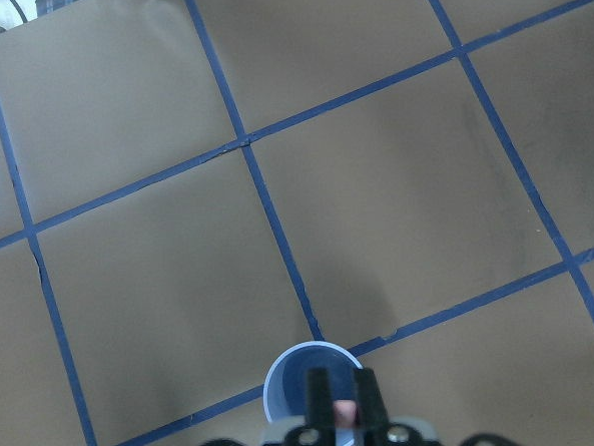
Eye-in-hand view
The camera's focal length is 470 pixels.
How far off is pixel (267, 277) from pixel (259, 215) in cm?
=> 6.2
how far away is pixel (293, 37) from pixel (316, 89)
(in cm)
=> 6.6
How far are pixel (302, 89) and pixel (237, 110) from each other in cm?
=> 7.1
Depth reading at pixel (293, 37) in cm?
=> 50.5
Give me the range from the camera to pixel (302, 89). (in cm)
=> 49.3
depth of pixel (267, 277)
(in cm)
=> 45.8
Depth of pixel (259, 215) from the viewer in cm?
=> 47.1
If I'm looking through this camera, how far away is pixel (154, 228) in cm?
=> 48.0
